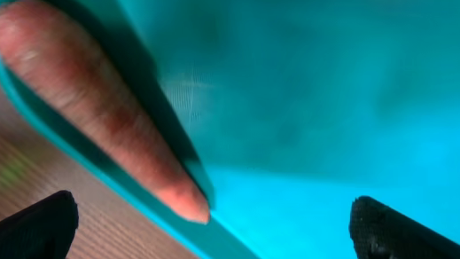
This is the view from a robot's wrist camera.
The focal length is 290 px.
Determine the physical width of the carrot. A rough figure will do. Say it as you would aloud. One inch.
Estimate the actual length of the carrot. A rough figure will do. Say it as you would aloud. Four inches.
